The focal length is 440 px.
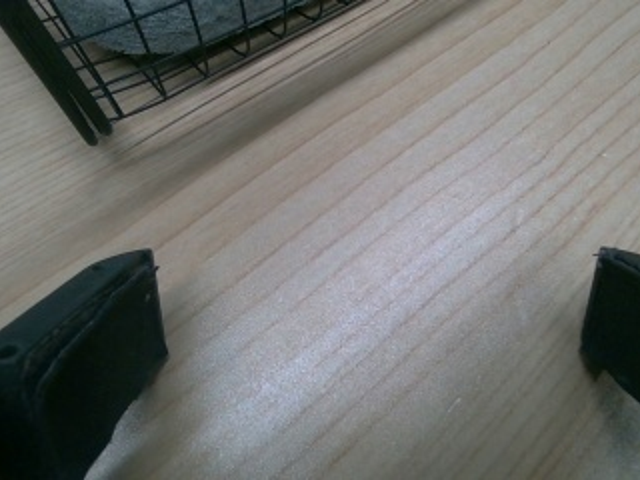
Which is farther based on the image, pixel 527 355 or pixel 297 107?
pixel 297 107

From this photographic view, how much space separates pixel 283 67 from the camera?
13.6cm

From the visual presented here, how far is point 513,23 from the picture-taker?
5.61 inches

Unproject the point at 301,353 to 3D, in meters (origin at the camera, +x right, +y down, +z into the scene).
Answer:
(-0.004, 0.025, 0.096)

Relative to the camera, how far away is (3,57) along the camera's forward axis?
0.141m

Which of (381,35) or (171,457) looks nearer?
(171,457)

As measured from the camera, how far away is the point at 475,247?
106mm

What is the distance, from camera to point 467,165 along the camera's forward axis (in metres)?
0.117

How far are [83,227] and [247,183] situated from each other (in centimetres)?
4.3

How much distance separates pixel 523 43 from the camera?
13.8 centimetres

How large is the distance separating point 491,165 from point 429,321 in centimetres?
4.8

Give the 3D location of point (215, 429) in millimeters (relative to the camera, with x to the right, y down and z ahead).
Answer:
(-22, 39, 89)

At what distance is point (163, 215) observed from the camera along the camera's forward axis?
4.43 inches

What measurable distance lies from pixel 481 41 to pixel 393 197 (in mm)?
68

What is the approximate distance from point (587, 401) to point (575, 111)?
82mm

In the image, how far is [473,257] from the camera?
105 millimetres

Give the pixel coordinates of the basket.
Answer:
(91, 91)

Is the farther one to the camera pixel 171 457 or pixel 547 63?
pixel 547 63
